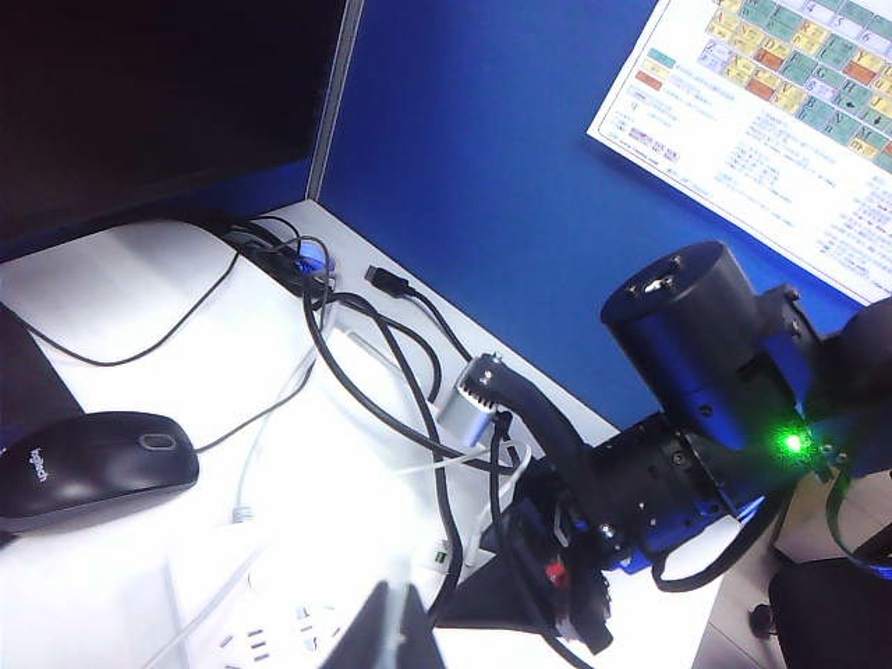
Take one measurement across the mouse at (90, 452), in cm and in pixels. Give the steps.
Physical span ≈ 5.7 cm
Endpoints: (82, 414), (103, 513)
Span in pixels = √((103 - 82)² + (513 - 414)²) = 101 px
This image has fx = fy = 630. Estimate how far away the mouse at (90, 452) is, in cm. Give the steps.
Distance = focal length · physical span / span in pixels = 630 · 5.7 / 101 = 35.6 cm
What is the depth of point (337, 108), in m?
0.669
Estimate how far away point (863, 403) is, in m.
0.247
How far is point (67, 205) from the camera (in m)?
0.318
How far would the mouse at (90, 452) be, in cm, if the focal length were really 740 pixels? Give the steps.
Distance = focal length · physical span / span in pixels = 740 · 5.7 / 101 = 41.8 cm
